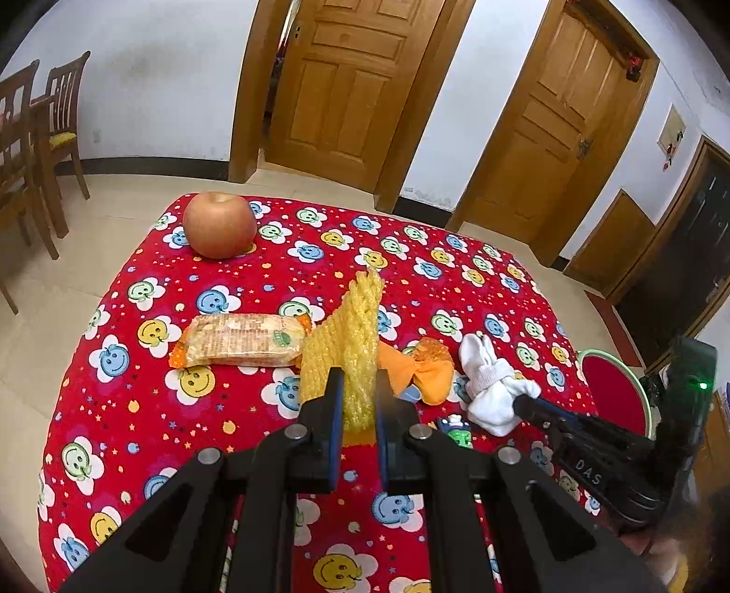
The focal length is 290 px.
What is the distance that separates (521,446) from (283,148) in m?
1.899

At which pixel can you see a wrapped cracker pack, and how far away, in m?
[244, 339], 0.183 m

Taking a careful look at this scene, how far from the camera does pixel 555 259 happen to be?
6.075 feet

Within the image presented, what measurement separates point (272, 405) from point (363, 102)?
1669 mm

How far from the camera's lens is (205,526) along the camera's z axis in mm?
38

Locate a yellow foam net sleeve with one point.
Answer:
[355, 339]

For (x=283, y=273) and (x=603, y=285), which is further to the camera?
(x=603, y=285)

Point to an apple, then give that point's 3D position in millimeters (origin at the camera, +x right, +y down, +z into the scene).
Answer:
(219, 223), at (-132, -67, 232)

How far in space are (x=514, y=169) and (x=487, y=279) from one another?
5.523 feet

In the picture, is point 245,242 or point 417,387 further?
point 245,242

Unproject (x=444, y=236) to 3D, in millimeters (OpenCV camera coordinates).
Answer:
(121, -92, 418)

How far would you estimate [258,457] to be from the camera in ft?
0.197

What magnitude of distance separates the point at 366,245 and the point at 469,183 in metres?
1.415

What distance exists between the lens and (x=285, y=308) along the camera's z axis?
0.239 metres

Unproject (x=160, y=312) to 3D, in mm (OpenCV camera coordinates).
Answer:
(-170, 13, 194)

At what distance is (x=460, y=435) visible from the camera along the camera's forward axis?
18.1cm

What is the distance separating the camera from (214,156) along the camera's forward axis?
51.63 inches

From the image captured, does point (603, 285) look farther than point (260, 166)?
Yes

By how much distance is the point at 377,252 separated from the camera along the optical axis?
333mm

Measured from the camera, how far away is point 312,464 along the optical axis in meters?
0.063
